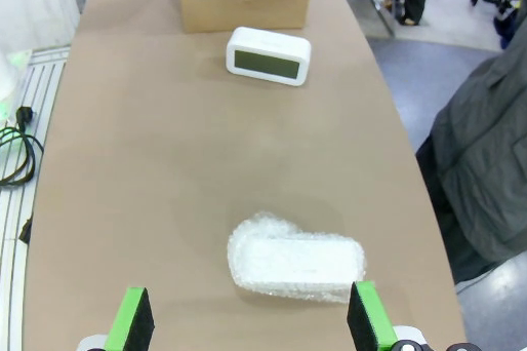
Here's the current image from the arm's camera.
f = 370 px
Depth estimate for the unwrapped clock, please.
(a) 1471 mm
(b) 919 mm
(c) 2354 mm
(d) 574 mm
=> d
how wide would u say the unwrapped clock is
(a) 55 mm
(b) 83 mm
(c) 37 mm
=> b
I need the length of the unwrapped clock.
(a) 275 mm
(b) 135 mm
(c) 192 mm
(d) 94 mm
=> b
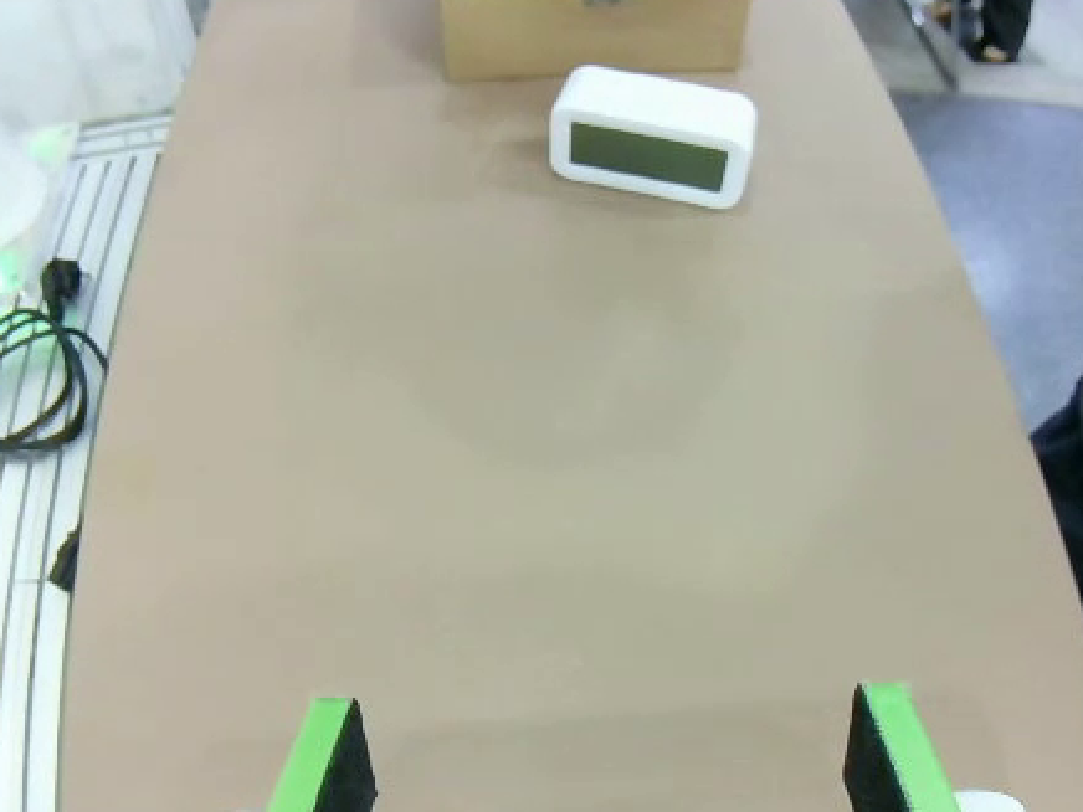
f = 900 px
Depth estimate for the bare clock, please.
(a) 575 mm
(b) 152 mm
(c) 295 mm
(d) 1118 mm
=> a
I need the length of the bare clock.
(a) 290 mm
(b) 135 mm
(c) 198 mm
=> b
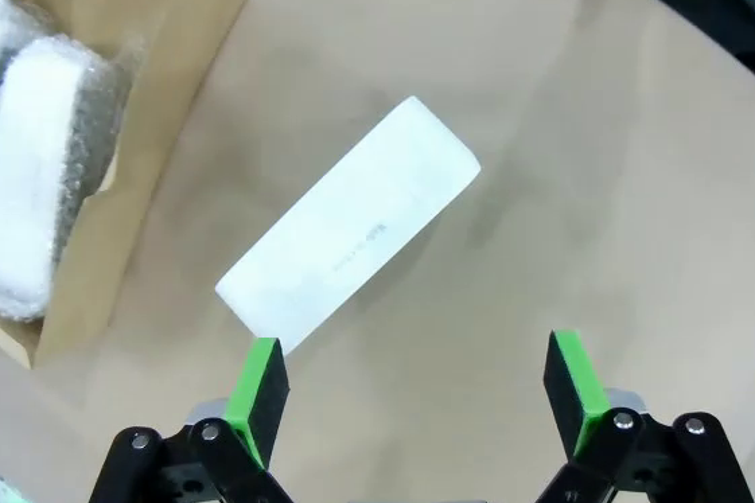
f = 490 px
Depth estimate for the wrapped clocks, please.
(a) 197 mm
(b) 96 mm
=> a
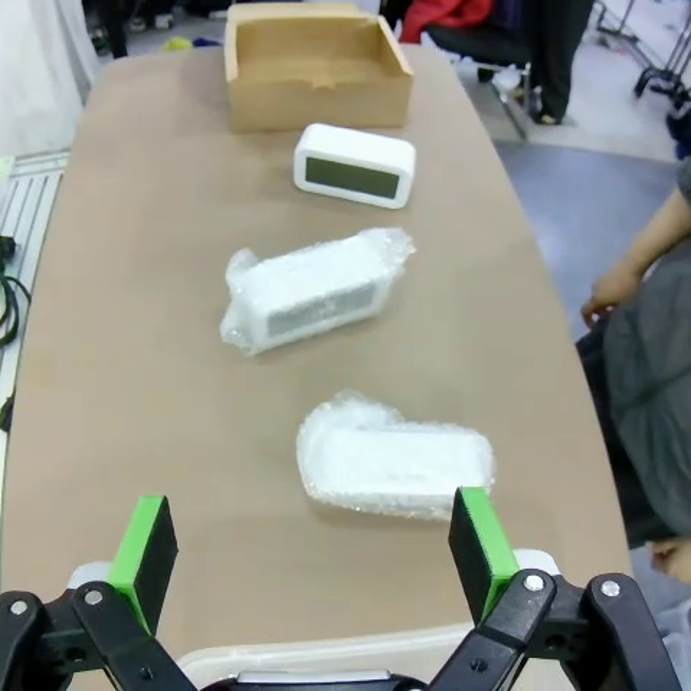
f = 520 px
Depth estimate for the bare white clock, please.
(a) 140 mm
(b) 280 mm
(c) 558 mm
(d) 70 mm
=> c
